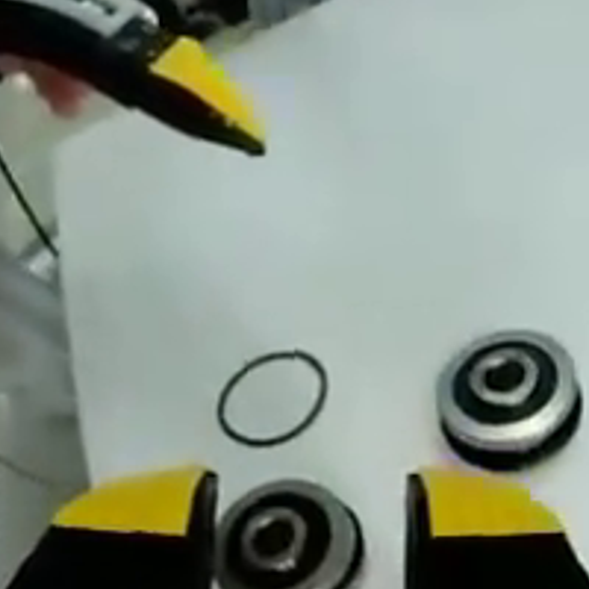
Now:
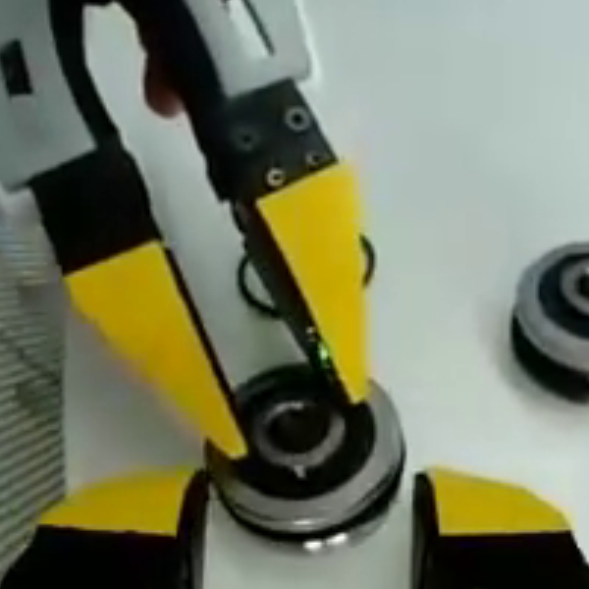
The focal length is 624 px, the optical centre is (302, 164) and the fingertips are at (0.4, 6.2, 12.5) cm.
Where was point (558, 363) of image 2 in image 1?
[482, 449]
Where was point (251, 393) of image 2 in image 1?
[234, 511]
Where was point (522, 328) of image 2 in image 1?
[448, 425]
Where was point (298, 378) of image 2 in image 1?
[272, 495]
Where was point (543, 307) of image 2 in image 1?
[460, 406]
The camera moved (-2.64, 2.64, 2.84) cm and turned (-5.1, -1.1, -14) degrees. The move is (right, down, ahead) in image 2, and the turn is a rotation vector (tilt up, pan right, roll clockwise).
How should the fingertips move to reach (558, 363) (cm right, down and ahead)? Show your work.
Match in image 1: (482, 449)
Lens distortion: too large to triangulate
Estimated depth ≈ 13.1 cm
Right of the camera ≈ 5.9 cm
Down from the camera ≈ 4.6 cm
From the fingertips = (right, down, depth) − fingertips = (5.9, 4.6, 13.1) − (0.4, 6.2, 12.5) = (5.5, -1.6, 0.6) cm
Between the fingers? no
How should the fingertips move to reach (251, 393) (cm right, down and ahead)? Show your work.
Match in image 1: (234, 511)
Lens distortion: too large to triangulate
Estimated depth ≈ 13.2 cm
Right of the camera ≈ -1.1 cm
Down from the camera ≈ 5.1 cm
From the fingertips = (right, down, depth) − fingertips = (-1.1, 5.1, 13.2) − (0.4, 6.2, 12.5) = (-1.5, -1.1, 0.7) cm
Between the fingers? maybe
